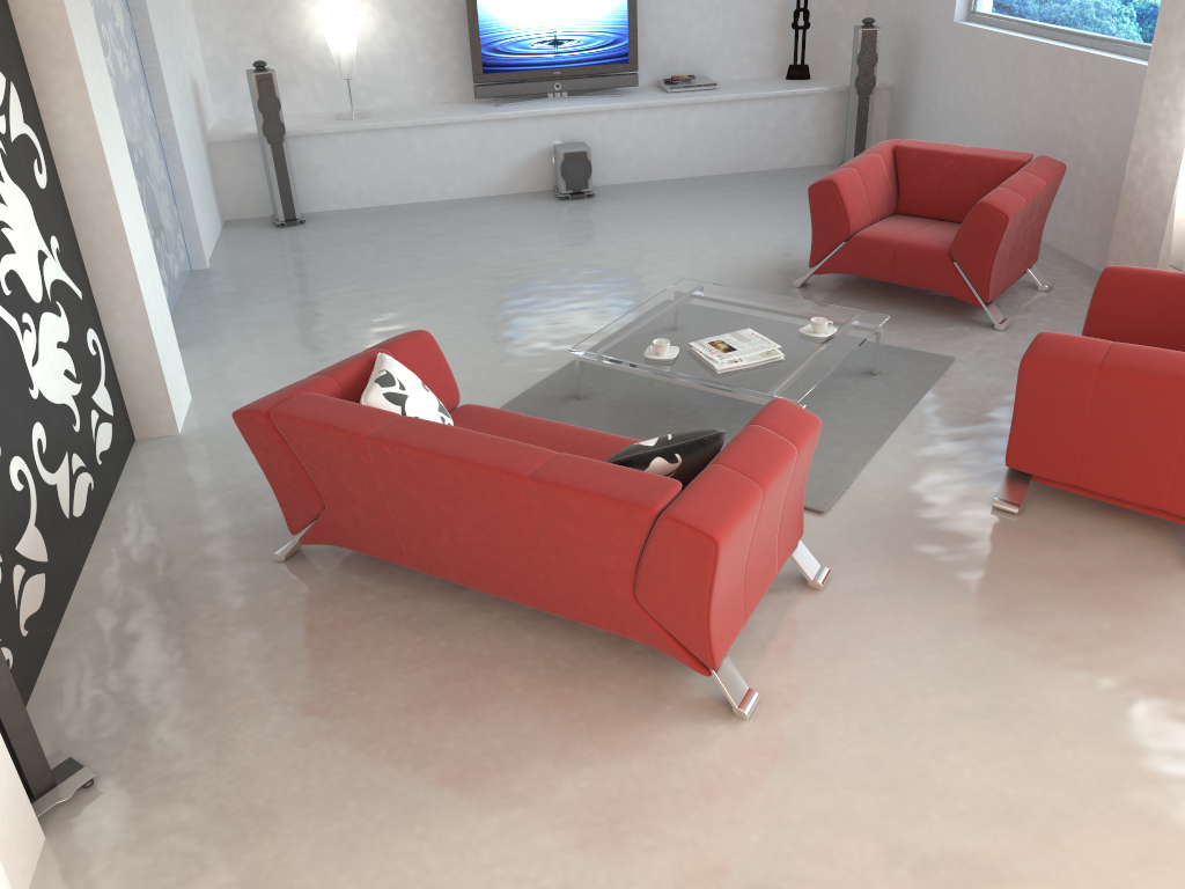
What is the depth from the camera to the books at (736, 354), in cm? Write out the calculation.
Opposite edges: (688, 344), (784, 357)
Real size parallel to the image plane ≈ 44.2 cm
Size in the image = √((784 − 688)² + (357 − 344)²) = 97 px
Focal length ≈ 1030 px
Distance = focal length × real size / size in the image = 1030 × 44.2 / 97 = 469.3 cm
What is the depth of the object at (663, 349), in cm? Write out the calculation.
Opposite edges: (645, 350), (679, 349)
Real size parallel to the image plane ≈ 15.8 cm
Size in the image = √((679 − 645)² + (350 − 349)²) = 34 px
Distance = focal length × real size / size in the image = 1030 × 15.8 / 34 = 478.6 cm
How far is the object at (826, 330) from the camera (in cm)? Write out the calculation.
Opposite edges: (799, 332), (838, 328)
Real size parallel to the image plane ≈ 18.4 cm
Size in the image = √((838 − 799)² + (332 − 328)²) = 39 px
Distance = focal length × real size / size in the image = 1030 × 18.4 / 39 = 485.9 cm
